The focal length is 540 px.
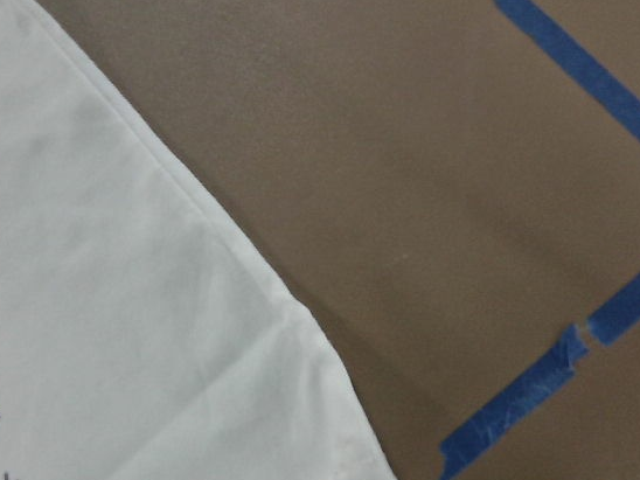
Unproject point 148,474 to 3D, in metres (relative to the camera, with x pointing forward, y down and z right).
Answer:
(0.174, 0.076, -0.055)

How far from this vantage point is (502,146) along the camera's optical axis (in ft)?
0.59

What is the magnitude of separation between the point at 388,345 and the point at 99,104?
136 millimetres

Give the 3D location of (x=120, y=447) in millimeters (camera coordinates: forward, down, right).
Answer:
(176, 69, -66)

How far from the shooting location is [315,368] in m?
0.17

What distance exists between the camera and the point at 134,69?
0.20 meters

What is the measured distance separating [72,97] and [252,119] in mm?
70

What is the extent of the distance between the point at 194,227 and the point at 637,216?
144 millimetres

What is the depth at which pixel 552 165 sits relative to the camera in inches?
7.01

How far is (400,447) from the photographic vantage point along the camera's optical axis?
0.554 ft

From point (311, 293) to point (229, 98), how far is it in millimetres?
77

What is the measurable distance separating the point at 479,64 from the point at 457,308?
84mm

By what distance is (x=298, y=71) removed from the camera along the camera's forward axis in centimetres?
19.3

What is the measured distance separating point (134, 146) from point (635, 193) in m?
0.17

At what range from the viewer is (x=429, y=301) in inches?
6.90

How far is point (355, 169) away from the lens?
0.18m

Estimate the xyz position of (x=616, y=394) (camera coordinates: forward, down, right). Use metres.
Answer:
(0.165, 0.046, 0.089)

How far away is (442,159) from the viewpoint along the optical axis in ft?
0.60
